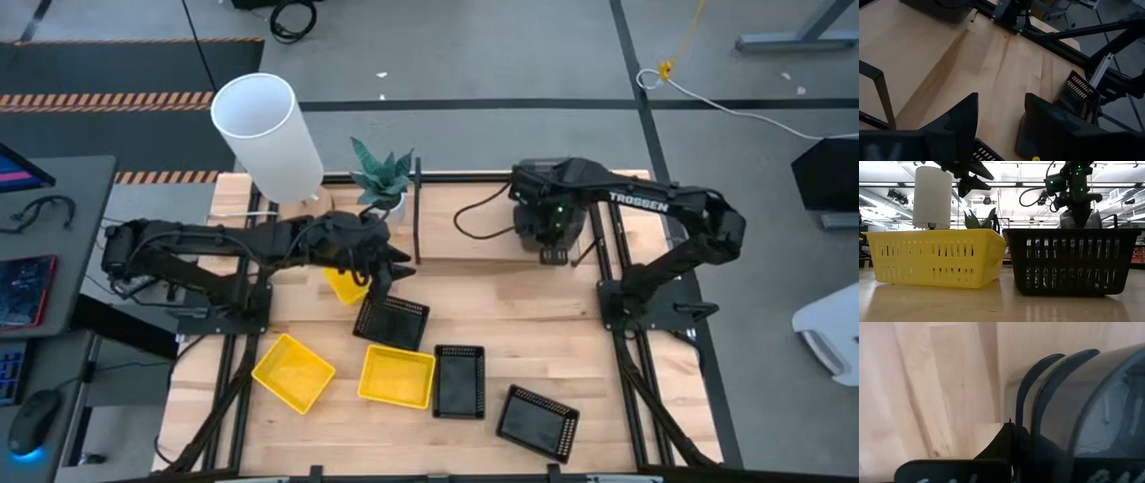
In this image, the shelf rod at (879, 82) sits on the gripper's left.
Looking down the gripper's axis, the fingertips are behind the shelf rod at (879, 82) by 0.04 m.
